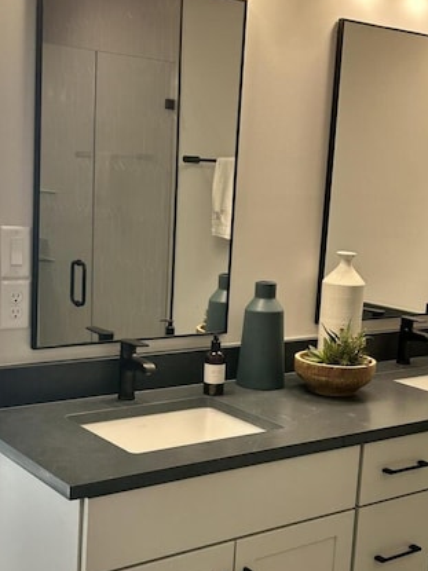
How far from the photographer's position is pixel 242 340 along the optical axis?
94.3 inches

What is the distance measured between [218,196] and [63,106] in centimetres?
49

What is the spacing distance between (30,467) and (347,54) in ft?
4.95

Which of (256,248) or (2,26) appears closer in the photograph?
(2,26)

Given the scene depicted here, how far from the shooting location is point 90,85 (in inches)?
83.4

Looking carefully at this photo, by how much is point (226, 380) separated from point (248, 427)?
32 centimetres

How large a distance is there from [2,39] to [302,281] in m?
1.08

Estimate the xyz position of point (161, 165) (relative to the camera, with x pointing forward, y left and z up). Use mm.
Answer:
(2281, 132, 300)

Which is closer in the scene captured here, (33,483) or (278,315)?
(33,483)

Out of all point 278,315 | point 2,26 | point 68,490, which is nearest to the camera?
point 68,490

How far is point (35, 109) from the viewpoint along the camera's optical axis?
2.05 m

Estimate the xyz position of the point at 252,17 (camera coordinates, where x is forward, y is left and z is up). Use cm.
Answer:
(239, -10, 70)

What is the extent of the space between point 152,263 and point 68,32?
0.59 m

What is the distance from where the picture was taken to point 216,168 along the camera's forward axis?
7.76 feet

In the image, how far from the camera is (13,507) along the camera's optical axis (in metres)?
1.88

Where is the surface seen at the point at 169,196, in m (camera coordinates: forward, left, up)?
(2.30, 0.11, 0.23)

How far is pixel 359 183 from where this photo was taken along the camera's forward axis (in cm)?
269

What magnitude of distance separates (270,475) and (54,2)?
3.76 feet

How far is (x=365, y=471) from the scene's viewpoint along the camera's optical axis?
2.09 m

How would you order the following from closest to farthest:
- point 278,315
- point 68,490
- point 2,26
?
1. point 68,490
2. point 2,26
3. point 278,315

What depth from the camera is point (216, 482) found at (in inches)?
71.4

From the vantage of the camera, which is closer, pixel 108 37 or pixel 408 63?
pixel 108 37

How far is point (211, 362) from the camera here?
2.29 meters
